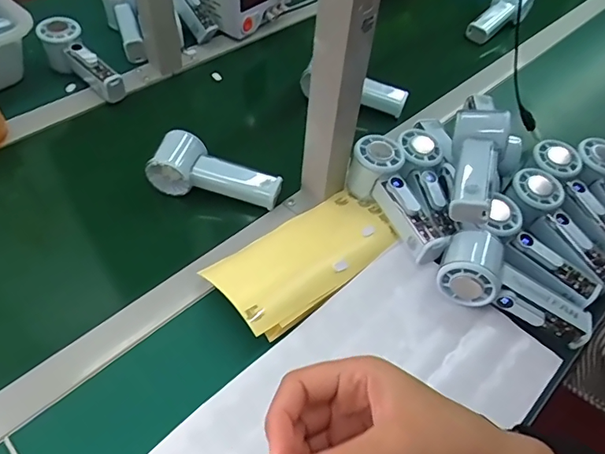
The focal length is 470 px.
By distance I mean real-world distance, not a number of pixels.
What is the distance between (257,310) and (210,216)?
7.77 inches

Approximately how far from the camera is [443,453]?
217 mm

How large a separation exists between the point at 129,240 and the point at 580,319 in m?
1.011

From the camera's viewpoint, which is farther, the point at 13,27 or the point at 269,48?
the point at 269,48

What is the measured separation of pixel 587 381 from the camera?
2.280 ft

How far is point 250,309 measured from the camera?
1.411 feet

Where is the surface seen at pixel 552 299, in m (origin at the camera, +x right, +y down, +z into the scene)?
(0.247, 0.071, 0.467)

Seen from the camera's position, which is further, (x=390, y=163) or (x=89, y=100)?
(x=89, y=100)

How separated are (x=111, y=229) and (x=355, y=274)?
852mm

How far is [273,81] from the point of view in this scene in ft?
2.988

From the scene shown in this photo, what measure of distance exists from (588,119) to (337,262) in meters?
0.514

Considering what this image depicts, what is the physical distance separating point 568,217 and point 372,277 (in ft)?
0.763

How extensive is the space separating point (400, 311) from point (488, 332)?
86mm

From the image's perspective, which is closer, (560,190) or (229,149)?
(560,190)

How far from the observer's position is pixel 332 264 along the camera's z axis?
480 mm

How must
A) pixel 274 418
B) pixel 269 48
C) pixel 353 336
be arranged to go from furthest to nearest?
pixel 269 48, pixel 353 336, pixel 274 418

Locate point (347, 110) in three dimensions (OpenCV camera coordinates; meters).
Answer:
(0.046, -0.118, 0.479)

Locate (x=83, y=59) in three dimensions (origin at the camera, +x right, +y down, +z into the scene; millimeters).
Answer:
(-300, -229, 648)

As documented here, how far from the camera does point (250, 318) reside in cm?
42.5

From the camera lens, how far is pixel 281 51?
2.825 ft

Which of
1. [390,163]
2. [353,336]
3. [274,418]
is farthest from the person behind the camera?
[390,163]

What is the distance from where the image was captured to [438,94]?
1.192 m

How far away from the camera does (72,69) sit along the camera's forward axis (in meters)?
0.675
